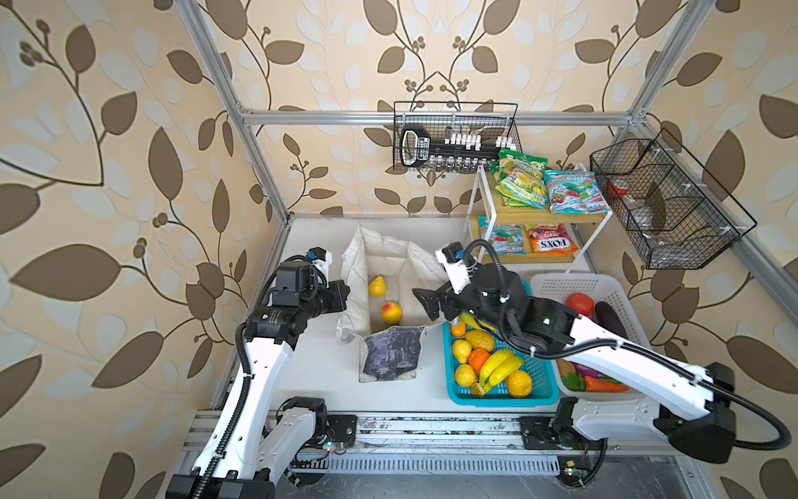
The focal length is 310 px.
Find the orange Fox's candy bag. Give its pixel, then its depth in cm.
(548, 240), 91.2 cm
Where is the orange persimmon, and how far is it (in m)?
(478, 357), 0.814 m
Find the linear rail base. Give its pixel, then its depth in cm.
(351, 436), 74.7 cm
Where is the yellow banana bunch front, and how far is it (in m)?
(500, 365), 0.788 m
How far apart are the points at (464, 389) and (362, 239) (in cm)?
48.8
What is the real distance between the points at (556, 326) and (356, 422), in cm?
56.3
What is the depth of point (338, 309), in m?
0.66
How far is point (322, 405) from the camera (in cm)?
68.8
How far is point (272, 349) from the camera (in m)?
0.48
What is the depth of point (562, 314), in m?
0.48
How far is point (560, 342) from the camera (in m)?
0.45
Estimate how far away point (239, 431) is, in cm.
40.8
